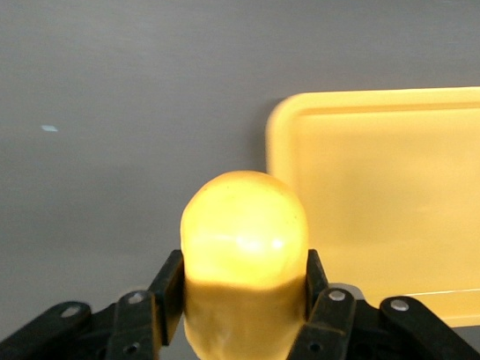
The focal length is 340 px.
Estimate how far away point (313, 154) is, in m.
0.35
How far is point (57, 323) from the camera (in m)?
0.10
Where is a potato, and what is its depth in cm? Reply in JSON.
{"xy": [244, 259], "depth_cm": 13.8}
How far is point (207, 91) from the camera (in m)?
0.33
